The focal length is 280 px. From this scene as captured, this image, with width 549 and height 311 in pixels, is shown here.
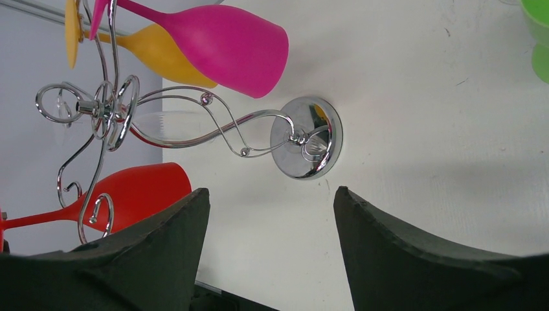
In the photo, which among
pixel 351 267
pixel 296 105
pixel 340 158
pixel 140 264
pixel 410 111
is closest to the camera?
pixel 140 264

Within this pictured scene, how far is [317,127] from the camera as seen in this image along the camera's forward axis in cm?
46.5

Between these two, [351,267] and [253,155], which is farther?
[253,155]

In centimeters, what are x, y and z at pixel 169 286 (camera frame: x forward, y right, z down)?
(9.1, -3.5, 4.2)

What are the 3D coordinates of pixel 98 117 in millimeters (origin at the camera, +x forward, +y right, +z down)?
(261, -167, -38)

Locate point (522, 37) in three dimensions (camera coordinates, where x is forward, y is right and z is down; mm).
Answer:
(303, 270, -131)

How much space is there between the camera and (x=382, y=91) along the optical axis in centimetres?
40.7

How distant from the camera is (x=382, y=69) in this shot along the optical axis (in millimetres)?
407

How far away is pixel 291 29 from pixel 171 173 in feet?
1.182

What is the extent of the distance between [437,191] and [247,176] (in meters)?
0.363

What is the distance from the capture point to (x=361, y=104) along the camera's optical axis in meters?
0.428

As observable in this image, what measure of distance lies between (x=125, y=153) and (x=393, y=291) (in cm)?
92.2

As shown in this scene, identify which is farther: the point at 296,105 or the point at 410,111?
the point at 296,105

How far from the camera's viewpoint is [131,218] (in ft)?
0.963

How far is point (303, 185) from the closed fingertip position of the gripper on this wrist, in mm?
354

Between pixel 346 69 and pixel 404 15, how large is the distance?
0.106 m

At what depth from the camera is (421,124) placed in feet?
1.208

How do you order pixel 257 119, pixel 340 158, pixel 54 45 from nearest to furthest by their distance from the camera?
pixel 340 158 < pixel 257 119 < pixel 54 45

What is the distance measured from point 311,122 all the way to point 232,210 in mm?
289

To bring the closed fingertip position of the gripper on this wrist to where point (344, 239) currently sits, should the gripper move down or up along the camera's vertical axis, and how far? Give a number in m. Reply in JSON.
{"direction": "down", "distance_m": 0.020}

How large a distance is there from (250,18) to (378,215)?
0.792ft

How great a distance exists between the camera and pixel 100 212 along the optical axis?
0.913ft

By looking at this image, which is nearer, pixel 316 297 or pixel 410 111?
pixel 410 111

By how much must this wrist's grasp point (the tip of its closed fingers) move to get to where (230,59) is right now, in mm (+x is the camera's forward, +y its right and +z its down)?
(117, -42, -112)

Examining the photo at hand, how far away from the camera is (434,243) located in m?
0.075

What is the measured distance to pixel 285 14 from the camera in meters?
0.547

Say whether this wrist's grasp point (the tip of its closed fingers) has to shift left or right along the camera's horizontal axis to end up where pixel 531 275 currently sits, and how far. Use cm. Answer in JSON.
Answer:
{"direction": "right", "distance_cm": 3.8}
